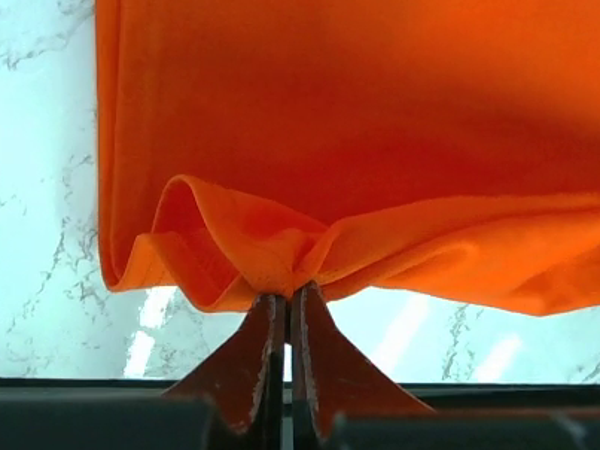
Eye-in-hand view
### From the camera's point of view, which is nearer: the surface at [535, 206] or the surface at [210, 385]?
It looks like the surface at [210, 385] is nearer.

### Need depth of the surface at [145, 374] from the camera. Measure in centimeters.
28.9 cm or so.

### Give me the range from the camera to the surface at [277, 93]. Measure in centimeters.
21.3 cm or so.

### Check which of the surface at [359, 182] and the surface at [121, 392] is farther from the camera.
Farther: the surface at [121, 392]

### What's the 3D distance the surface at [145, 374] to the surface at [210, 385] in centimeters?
Roughly 22.6 cm in a straight line.

